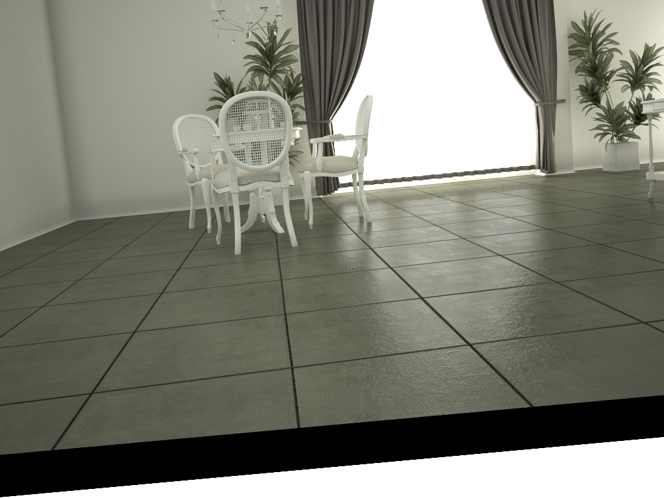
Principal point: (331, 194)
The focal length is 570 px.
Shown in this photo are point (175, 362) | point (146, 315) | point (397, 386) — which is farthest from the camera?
point (146, 315)

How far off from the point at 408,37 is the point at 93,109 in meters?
3.95

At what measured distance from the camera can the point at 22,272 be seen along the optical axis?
384cm

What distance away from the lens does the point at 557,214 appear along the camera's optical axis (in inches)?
170

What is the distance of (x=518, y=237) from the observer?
11.8 ft

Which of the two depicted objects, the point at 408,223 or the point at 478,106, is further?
the point at 478,106

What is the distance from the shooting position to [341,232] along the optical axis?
4369 millimetres

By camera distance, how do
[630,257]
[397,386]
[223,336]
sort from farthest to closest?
[630,257] > [223,336] > [397,386]

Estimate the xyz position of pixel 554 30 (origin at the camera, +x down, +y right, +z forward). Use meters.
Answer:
(-2.08, 2.80, 7.22)

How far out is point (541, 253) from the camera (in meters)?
3.09

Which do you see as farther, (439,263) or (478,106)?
(478,106)

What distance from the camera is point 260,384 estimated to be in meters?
1.71

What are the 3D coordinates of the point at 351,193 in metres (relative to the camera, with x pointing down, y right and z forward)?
(-0.02, 0.25, 7.37)

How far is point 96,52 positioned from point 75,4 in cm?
59

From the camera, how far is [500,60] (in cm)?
736

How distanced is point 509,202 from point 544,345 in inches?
140

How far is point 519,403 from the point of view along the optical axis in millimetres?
1461

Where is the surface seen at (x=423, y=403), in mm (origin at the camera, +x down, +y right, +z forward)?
(547, 241, 1506)

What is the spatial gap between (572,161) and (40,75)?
6587mm

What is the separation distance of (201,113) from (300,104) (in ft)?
3.98

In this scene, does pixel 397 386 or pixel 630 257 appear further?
pixel 630 257

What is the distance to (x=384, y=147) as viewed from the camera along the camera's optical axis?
7293mm

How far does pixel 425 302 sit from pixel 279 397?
95 cm
